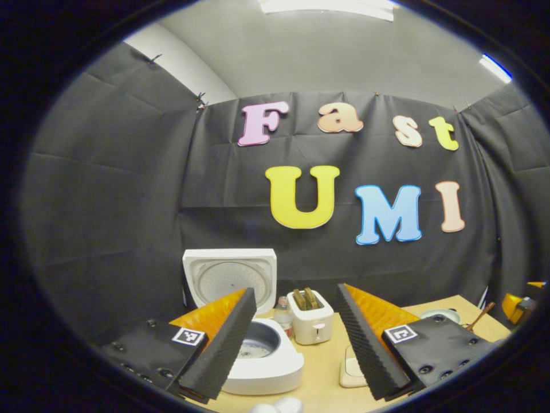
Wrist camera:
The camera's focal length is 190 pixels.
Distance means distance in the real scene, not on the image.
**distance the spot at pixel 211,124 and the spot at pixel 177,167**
around 40.6 centimeters

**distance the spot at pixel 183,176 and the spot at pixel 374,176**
around 110.4 centimeters

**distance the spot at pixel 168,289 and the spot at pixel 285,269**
around 68.1 centimeters

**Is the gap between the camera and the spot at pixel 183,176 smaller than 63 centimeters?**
no

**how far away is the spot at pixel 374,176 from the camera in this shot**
around 79.9 centimeters

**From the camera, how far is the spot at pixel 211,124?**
around 108.5 centimeters

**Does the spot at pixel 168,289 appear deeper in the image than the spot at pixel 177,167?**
no

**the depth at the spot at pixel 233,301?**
around 12.2 centimeters

